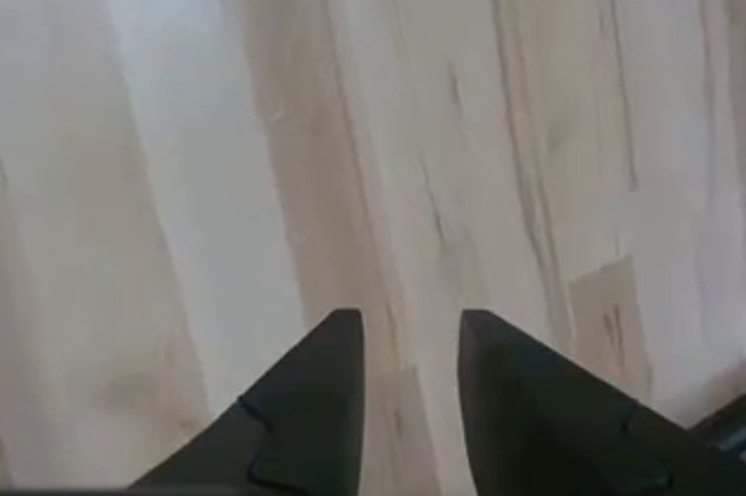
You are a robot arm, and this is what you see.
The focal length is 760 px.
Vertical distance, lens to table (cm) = 25.6
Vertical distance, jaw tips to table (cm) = 16.6
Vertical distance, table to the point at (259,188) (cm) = 0.0
